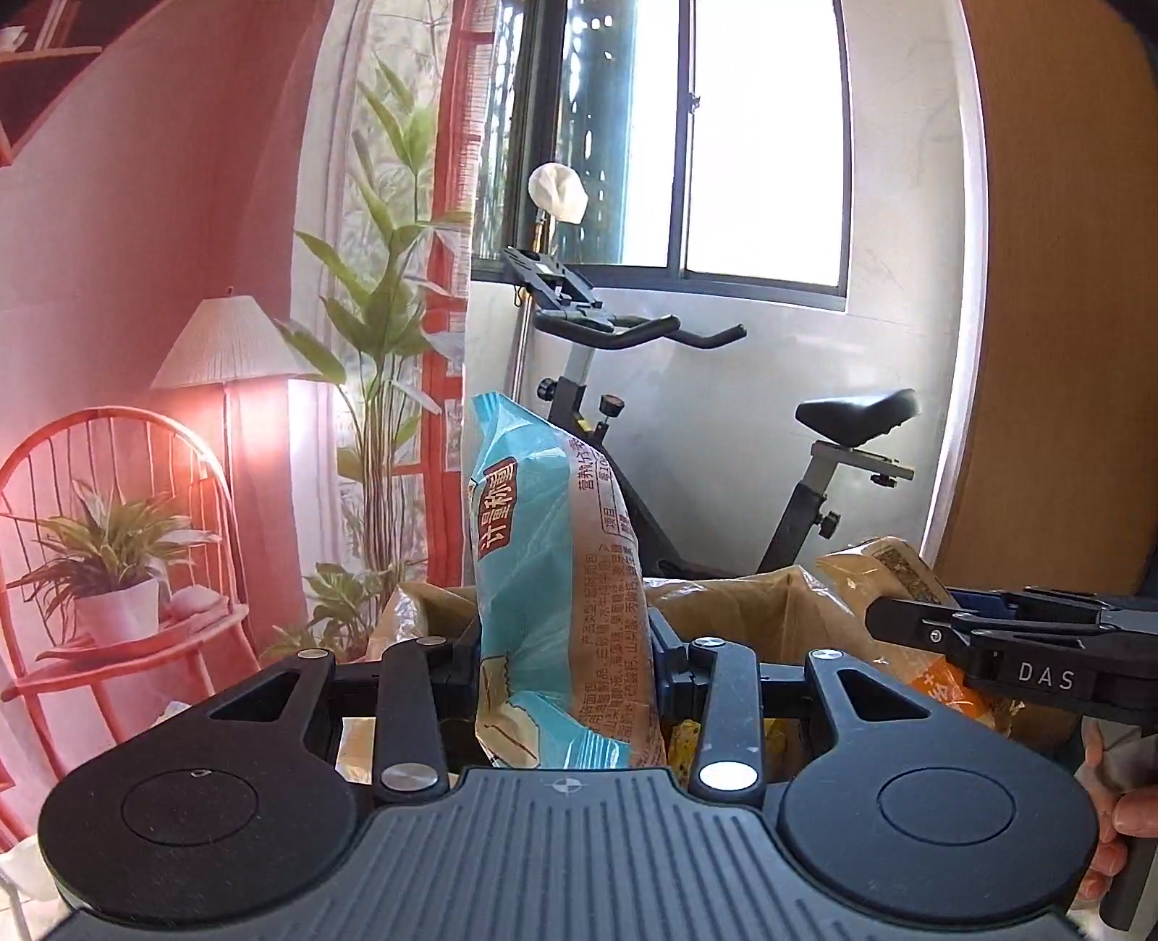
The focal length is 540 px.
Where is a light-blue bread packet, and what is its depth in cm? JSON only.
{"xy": [564, 684], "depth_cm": 10.8}
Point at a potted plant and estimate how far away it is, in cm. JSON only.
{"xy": [110, 560], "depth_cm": 53.3}
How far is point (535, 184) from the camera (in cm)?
143.9
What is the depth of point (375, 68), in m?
0.658
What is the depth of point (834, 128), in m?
1.016
